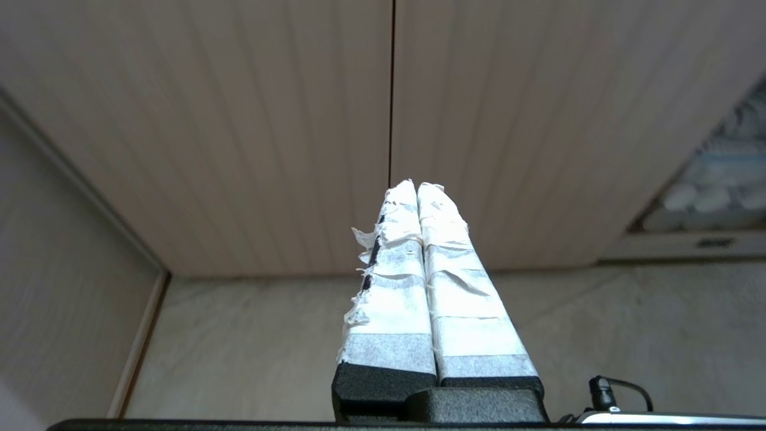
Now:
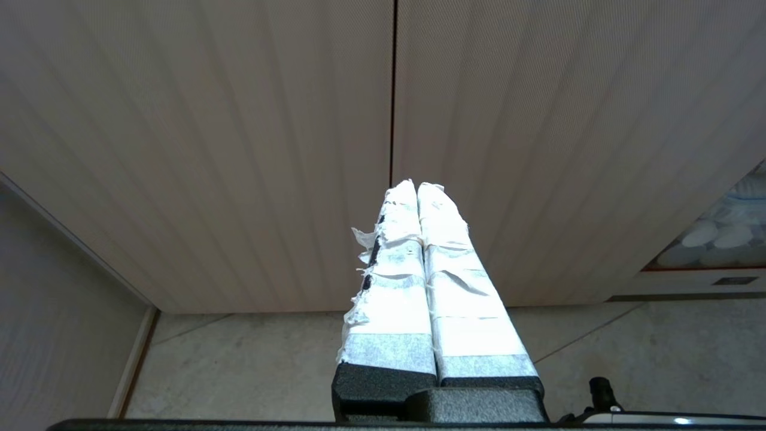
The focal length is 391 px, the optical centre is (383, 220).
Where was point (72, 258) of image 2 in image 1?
[91, 215]
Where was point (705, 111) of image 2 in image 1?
[675, 60]
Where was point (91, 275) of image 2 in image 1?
[108, 233]
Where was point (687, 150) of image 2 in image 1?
[660, 100]
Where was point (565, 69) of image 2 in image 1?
[546, 17]
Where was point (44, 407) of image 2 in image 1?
[69, 350]
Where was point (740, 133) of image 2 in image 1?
[707, 83]
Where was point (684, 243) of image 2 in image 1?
[667, 207]
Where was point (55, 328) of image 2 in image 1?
[78, 279]
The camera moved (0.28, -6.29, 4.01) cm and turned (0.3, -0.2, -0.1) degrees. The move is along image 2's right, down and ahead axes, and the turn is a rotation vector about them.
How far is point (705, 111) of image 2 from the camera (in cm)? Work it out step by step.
In image 1: (675, 60)
Lens distortion: small
Without the rotation = (675, 60) rotated by (-0.3, 0.2, 0.1) degrees = (677, 62)
Disparity in y = 62 - 111 = -49 px
Pixels from centre = 62 - 220 = -158 px
Depth = (focal length · move down - pixels from centre · move ahead) / disparity = (391 · (-6.29) - (-158) · 4.01) / (-49) = (-2459.39 - (-633.58)) / (-49) = -1825.81 / (-49) = 37.3 cm
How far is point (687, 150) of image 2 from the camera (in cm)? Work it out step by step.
In image 1: (660, 100)
Lens distortion: small
Without the rotation = (660, 100) rotated by (-0.3, 0.2, 0.1) degrees = (662, 102)
Disparity in y = 102 - 150 = -48 px
Pixels from centre = 102 - 220 = -118 px
Depth = (focal length · move down - pixels from centre · move ahead) / disparity = (391 · (-6.29) - (-118) · 4.01) / (-48) = (-2459.39 - (-473.18)) / (-48) = -1986.21 / (-48) = 41.4 cm
